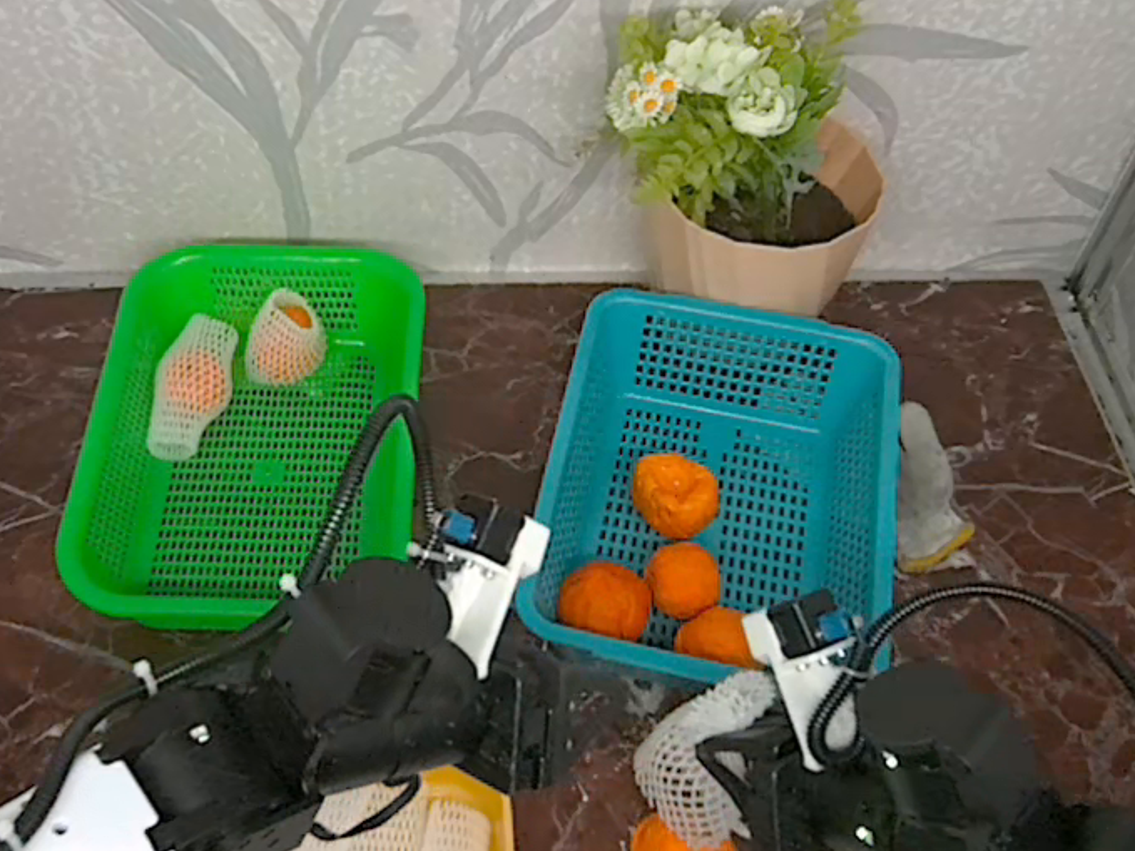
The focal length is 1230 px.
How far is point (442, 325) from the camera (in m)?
1.199
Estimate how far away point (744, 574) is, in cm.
101.7
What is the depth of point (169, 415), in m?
1.058
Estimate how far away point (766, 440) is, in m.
1.111
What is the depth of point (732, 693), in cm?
74.6
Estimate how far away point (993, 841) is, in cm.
56.6
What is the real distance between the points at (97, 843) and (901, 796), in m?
0.374
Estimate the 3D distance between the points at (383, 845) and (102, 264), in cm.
69.2
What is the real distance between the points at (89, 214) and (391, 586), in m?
0.767
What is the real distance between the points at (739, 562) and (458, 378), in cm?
30.9
